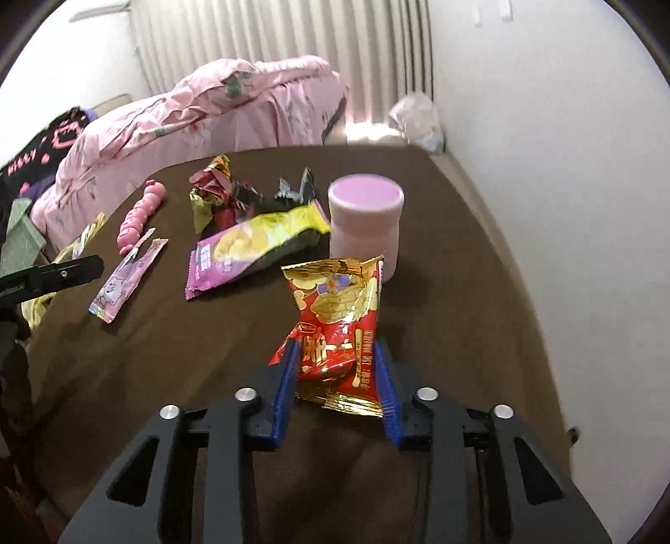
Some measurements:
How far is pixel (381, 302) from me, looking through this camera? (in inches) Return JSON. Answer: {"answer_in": 7.1}
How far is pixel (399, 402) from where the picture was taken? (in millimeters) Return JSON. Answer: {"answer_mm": 75}
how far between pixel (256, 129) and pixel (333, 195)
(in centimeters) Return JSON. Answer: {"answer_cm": 45.5}
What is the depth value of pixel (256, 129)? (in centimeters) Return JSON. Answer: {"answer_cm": 47.6}
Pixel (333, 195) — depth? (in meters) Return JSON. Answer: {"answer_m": 0.158}
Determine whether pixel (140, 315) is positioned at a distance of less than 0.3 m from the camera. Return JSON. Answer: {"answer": true}
